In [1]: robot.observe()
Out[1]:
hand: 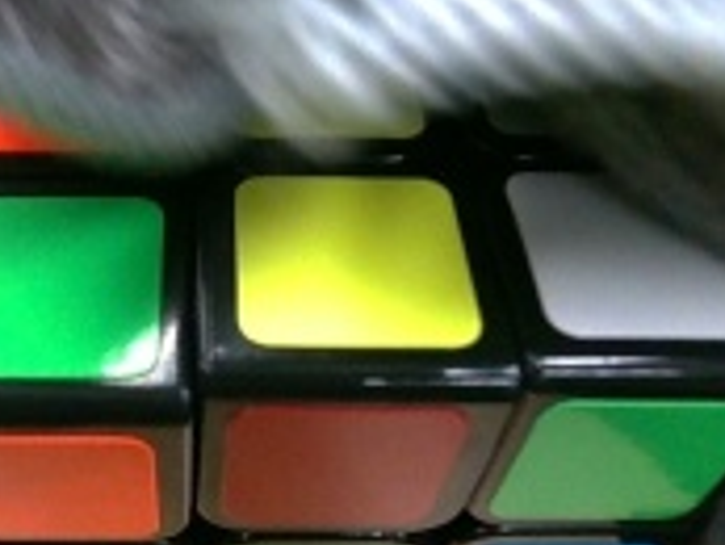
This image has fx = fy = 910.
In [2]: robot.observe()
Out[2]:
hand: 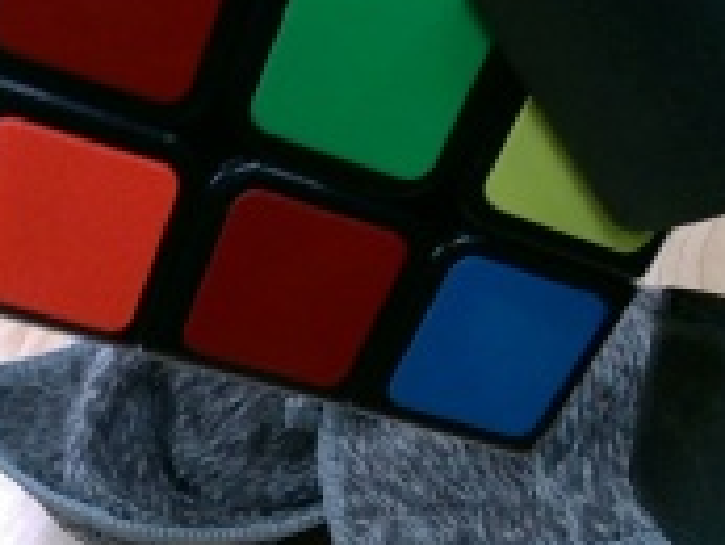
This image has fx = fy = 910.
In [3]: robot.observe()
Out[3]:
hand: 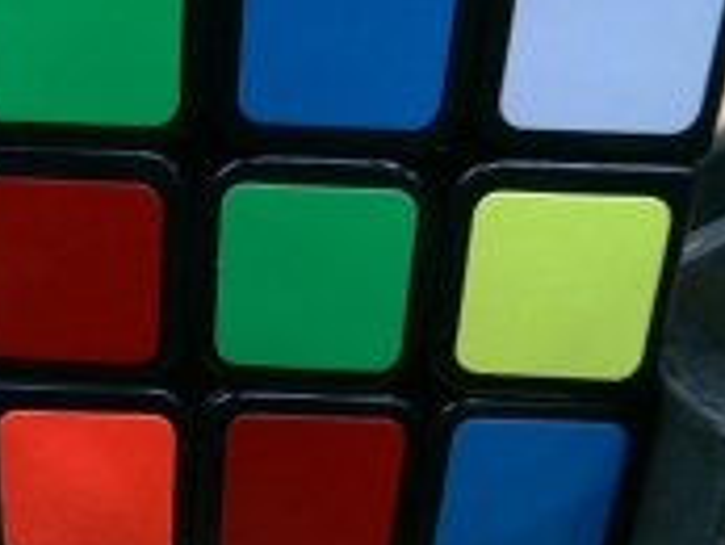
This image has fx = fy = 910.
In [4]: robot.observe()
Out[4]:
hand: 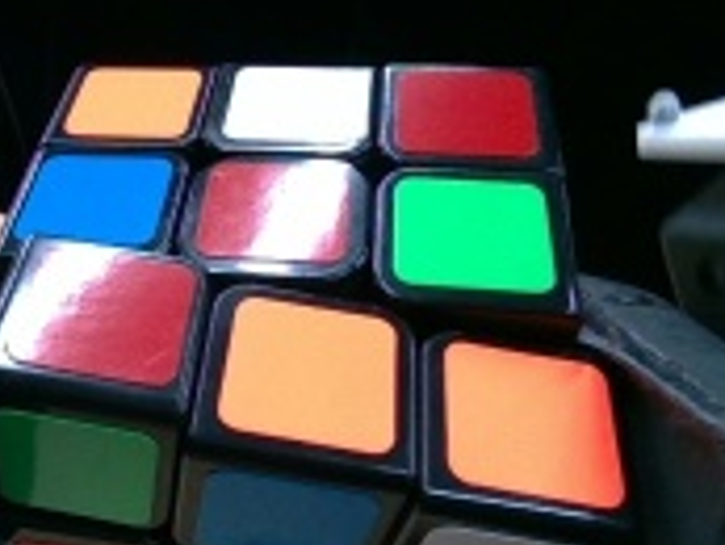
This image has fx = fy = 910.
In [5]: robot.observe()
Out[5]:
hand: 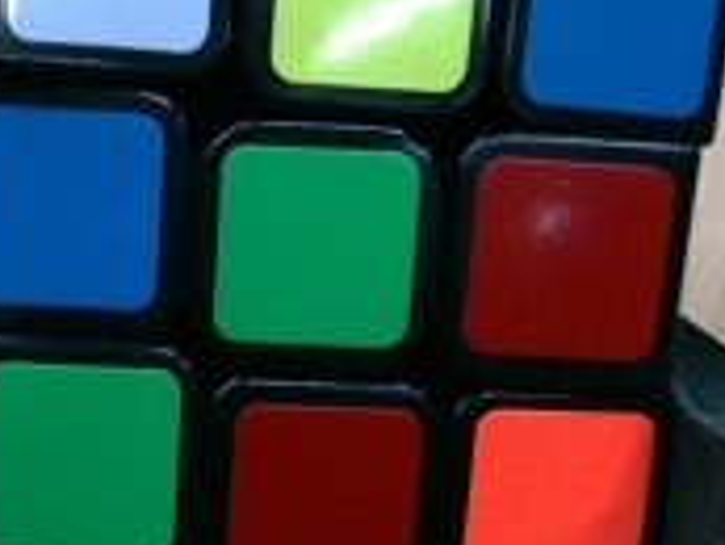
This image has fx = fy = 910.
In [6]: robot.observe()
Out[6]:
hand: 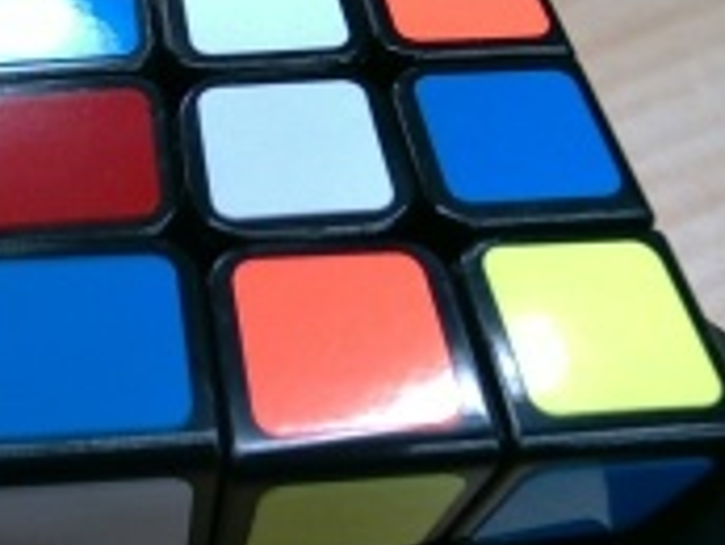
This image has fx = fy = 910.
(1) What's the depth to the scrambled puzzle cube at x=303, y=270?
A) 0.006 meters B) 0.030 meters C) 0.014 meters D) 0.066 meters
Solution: D
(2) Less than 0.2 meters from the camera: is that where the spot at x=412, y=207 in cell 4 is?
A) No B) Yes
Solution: B
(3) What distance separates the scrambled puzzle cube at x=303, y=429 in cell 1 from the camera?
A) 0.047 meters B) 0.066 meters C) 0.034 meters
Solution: B
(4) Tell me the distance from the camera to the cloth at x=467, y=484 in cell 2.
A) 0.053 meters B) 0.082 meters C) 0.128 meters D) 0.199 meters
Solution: D
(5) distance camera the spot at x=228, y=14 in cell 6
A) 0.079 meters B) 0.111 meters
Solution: A
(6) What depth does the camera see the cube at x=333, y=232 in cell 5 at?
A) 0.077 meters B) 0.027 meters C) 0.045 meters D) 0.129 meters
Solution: A
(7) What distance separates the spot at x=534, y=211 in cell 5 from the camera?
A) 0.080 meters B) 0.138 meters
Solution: A
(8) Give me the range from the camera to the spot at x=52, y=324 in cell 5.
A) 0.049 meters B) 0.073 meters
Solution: B
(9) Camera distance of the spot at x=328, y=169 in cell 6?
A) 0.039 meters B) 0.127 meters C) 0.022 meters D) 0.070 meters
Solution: D
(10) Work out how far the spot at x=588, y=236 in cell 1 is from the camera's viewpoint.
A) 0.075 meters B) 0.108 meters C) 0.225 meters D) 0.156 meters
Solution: A
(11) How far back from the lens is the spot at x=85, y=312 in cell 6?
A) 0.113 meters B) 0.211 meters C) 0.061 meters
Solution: C
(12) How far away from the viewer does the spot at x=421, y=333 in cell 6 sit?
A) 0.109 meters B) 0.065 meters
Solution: B
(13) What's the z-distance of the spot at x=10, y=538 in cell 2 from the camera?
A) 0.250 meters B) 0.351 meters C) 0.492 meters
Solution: A
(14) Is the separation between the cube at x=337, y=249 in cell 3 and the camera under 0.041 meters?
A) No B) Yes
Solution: A
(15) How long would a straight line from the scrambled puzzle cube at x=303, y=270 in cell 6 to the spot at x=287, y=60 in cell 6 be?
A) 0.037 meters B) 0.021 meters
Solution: B
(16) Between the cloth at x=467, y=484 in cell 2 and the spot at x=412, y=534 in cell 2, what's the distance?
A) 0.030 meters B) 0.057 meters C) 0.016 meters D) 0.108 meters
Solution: C
